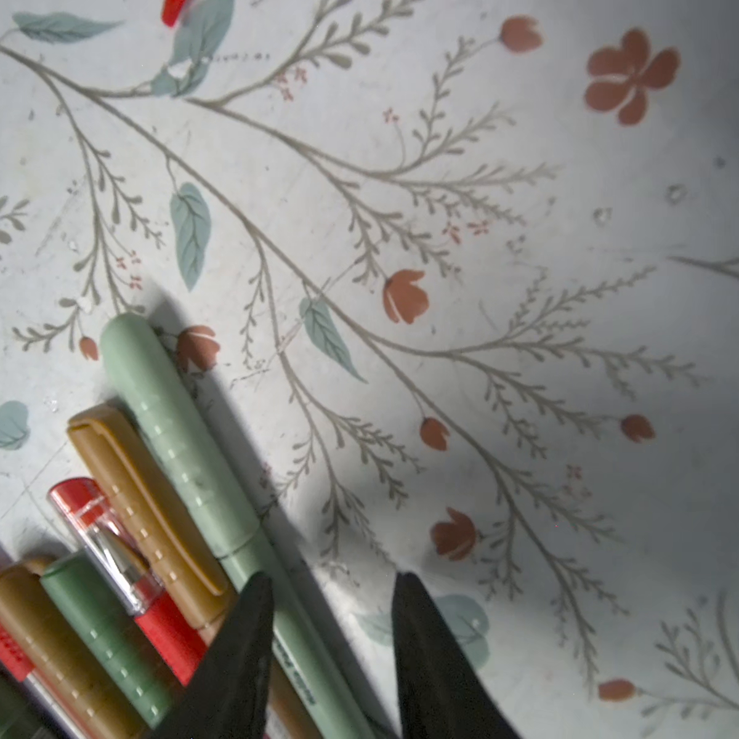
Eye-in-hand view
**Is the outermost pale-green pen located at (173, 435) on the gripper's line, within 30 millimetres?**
No.

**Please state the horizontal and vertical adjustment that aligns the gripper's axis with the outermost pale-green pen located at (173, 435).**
Left 39 millimetres, then up 31 millimetres.

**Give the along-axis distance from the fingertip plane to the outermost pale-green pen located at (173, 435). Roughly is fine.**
16 millimetres.

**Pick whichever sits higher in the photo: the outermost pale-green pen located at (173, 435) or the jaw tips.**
The outermost pale-green pen located at (173, 435).

